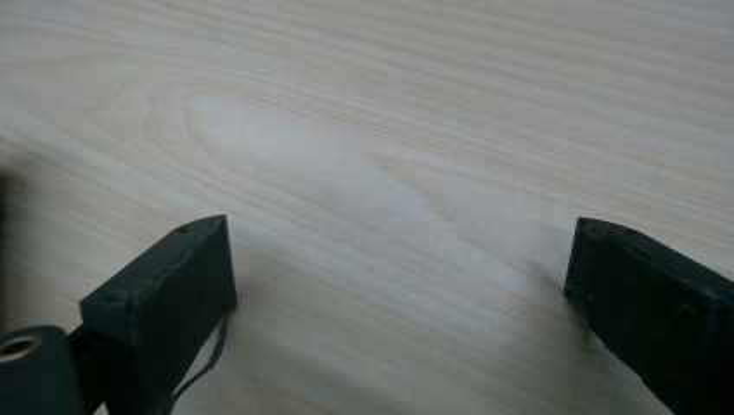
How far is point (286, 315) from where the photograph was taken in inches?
3.83

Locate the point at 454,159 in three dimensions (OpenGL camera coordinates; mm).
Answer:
(28, 15, -120)

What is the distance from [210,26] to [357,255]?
0.12 m

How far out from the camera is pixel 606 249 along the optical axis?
0.246ft

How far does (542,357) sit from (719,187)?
8.2 cm

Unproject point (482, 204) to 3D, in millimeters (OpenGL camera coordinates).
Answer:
(35, 1, -112)

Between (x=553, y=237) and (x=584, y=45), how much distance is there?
0.09m

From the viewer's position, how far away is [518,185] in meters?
0.12

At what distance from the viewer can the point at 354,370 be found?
0.09 meters

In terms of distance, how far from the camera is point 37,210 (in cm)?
11.2

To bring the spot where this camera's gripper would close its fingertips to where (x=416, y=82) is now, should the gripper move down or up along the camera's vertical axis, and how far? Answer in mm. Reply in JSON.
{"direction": "up", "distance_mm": 52}

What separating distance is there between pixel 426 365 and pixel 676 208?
0.09m

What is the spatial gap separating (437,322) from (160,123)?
0.361ft

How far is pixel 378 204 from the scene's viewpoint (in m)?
0.11

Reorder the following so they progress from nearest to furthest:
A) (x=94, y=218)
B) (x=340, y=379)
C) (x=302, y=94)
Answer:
(x=340, y=379)
(x=94, y=218)
(x=302, y=94)

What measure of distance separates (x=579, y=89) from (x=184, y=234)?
136mm

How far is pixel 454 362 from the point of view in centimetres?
9.2

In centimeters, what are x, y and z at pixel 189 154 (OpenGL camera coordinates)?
(-5.7, 1.7, -12.1)

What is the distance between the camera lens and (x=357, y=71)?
0.454ft

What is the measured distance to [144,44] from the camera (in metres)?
0.15

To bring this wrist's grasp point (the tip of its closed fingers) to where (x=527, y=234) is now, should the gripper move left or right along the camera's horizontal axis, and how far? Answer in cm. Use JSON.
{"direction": "right", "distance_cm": 3.7}

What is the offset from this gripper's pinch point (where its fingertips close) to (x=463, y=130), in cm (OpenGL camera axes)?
(2.3, 3.2, -1.3)

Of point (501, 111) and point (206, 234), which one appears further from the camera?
point (501, 111)

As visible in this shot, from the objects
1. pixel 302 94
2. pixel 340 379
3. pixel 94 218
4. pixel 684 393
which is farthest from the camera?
pixel 302 94

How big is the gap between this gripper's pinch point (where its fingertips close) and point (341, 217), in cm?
1.7

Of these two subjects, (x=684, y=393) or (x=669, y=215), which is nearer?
(x=684, y=393)
